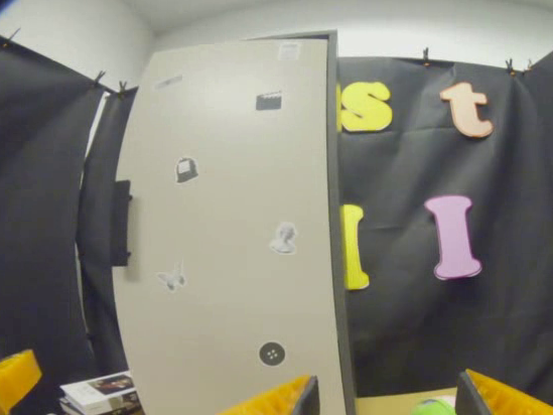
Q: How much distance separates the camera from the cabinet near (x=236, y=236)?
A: I'd say 0.469 metres.
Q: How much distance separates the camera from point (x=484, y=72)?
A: I'd say 1.021 metres.
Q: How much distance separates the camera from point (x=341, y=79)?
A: I'd say 1.167 metres.
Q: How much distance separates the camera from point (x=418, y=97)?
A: I'd say 1.077 metres.
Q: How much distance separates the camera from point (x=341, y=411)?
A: I'd say 0.398 metres.
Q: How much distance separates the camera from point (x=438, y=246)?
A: I'd say 0.908 metres.
